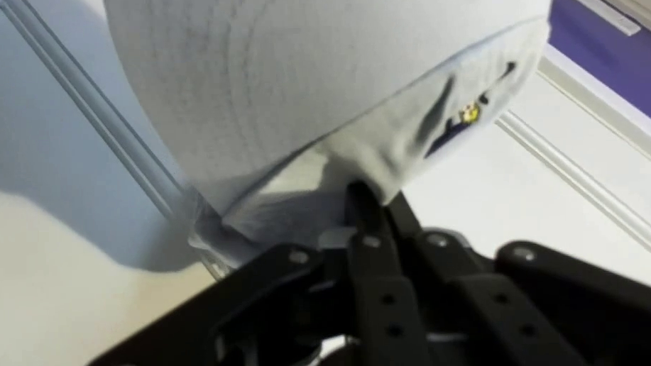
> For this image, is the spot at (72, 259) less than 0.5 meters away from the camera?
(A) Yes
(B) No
A
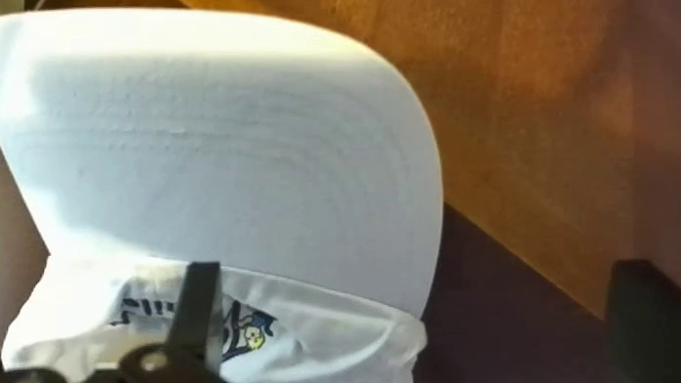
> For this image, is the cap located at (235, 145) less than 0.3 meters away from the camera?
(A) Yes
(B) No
A
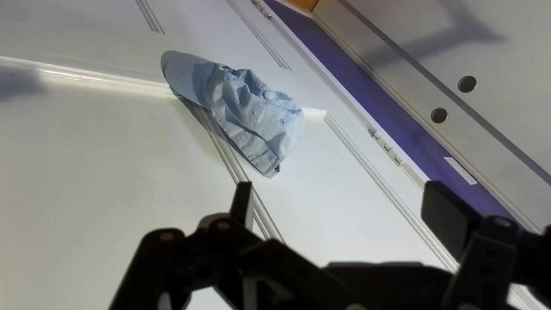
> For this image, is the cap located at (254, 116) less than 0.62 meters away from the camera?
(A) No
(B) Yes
B
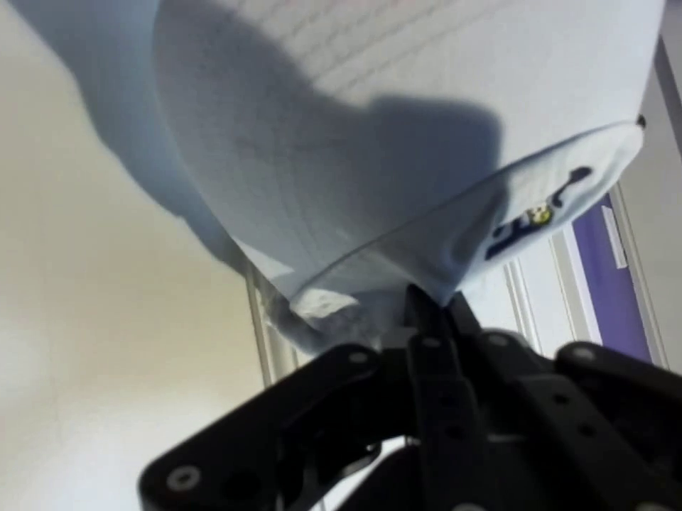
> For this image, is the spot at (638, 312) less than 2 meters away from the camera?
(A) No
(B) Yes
B
